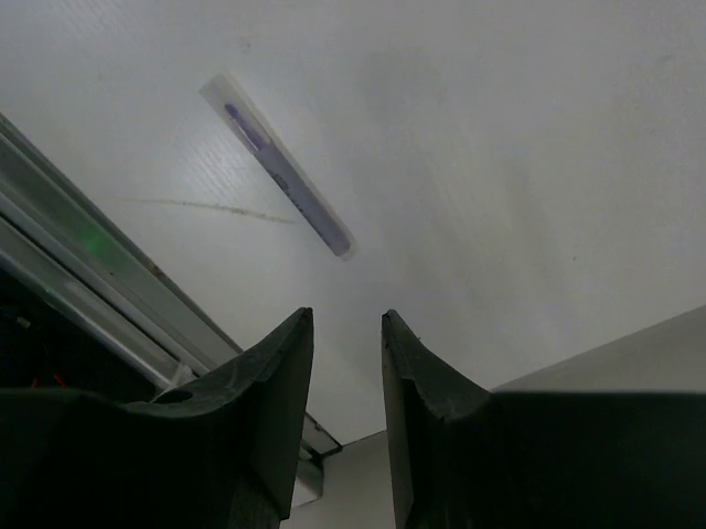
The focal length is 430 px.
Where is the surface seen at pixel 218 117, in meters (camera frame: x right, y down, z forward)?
(-0.071, -0.071, 0.213)

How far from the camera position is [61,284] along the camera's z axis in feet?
0.88

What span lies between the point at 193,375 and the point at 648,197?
1.097 feet

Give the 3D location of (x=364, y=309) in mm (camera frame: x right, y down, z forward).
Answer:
(1, 32, 291)

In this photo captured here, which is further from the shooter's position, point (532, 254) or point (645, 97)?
point (532, 254)

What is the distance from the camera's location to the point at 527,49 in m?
0.20

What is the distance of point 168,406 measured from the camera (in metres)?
0.07

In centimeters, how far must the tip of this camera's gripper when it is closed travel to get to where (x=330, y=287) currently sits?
13.0

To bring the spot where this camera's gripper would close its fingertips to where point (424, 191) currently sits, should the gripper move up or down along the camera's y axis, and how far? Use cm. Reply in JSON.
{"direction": "up", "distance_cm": 5.9}

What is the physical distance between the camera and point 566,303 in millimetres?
303

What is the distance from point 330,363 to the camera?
319 millimetres

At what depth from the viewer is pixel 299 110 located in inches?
8.41

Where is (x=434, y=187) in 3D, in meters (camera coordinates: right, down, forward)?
(0.040, -0.041, 0.243)

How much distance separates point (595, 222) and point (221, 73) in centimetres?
22.8

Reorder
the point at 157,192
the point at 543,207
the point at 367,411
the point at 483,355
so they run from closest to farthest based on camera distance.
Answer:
the point at 157,192 < the point at 543,207 < the point at 483,355 < the point at 367,411

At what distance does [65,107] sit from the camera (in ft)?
0.67

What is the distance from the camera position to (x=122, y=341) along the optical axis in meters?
0.29

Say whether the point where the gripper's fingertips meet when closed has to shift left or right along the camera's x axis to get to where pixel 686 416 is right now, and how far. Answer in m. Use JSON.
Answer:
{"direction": "right", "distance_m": 0.031}

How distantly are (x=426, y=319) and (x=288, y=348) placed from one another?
0.681 feet

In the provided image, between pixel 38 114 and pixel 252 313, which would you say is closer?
pixel 38 114

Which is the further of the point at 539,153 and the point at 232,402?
the point at 539,153

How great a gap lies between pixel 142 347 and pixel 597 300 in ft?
1.06

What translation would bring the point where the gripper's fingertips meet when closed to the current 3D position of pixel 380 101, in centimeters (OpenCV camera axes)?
(1.4, -9.8, 6.5)

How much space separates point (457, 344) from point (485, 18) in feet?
0.69

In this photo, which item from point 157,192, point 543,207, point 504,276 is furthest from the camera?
point 504,276

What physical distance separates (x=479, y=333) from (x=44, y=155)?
28.4 centimetres

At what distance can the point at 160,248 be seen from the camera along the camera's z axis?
0.831 feet
